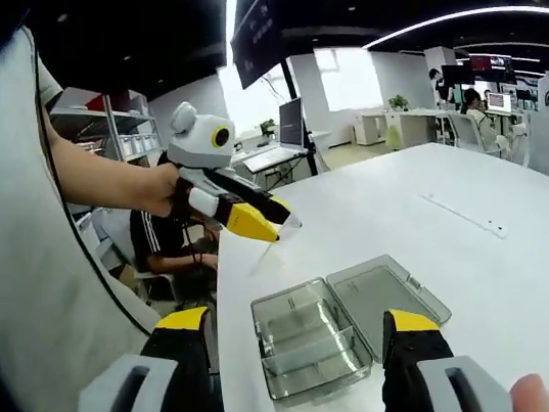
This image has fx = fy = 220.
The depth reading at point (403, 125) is three thousand one hundred forty-eight millimetres.
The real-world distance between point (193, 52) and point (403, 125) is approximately three thousand nine hundred seventy-four millimetres.
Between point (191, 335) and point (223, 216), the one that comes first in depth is point (191, 335).
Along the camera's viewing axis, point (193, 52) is two thousand nine hundred seventy-four millimetres out.
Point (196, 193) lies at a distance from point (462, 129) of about two thousand two hundred ninety millimetres.
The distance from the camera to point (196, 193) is two hundred six millimetres.
